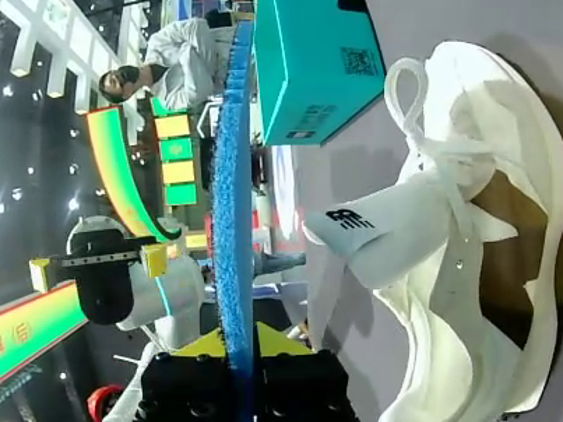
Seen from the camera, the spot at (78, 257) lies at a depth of 0.8 feet.
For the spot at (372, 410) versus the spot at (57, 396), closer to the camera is the spot at (372, 410).
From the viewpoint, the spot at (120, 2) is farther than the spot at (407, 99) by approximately 18.6 feet.
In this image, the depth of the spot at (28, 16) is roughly 10.2 feet.
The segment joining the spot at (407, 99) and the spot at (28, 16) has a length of 21.8 feet.
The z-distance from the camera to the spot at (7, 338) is 9.6 feet.
